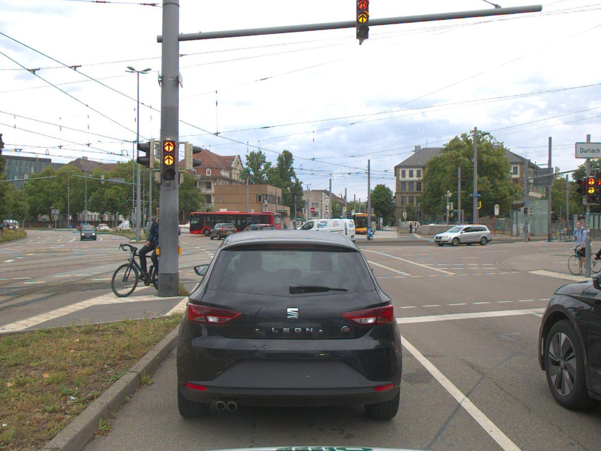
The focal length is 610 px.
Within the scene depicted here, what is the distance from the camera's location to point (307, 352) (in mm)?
4186

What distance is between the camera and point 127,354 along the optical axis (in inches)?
256

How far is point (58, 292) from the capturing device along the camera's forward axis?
1454cm

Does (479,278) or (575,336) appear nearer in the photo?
(575,336)

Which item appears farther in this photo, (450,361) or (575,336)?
(450,361)

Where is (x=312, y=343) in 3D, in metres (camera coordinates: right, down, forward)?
(0.08, 0.76, 4.11)

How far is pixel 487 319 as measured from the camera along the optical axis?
10494mm

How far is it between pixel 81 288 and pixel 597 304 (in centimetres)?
1321

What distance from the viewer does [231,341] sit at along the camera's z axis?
4170 mm

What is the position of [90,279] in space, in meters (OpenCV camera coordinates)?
(-6.16, 1.52, 17.71)

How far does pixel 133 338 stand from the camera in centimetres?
753

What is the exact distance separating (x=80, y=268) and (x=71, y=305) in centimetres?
1194

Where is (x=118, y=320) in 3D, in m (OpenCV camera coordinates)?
(-2.93, 1.45, 9.73)

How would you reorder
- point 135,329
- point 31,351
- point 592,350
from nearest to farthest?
point 592,350, point 31,351, point 135,329

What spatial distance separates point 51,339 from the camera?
7611 millimetres

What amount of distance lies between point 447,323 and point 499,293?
5631 millimetres

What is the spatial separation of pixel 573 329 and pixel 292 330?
268 centimetres

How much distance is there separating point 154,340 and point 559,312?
4.47m

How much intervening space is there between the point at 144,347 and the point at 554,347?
4.36m

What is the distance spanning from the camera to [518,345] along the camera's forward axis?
7.98 metres

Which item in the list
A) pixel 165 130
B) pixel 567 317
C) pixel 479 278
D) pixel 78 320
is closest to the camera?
pixel 567 317

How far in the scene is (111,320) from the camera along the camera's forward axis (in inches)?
376

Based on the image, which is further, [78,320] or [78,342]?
[78,320]
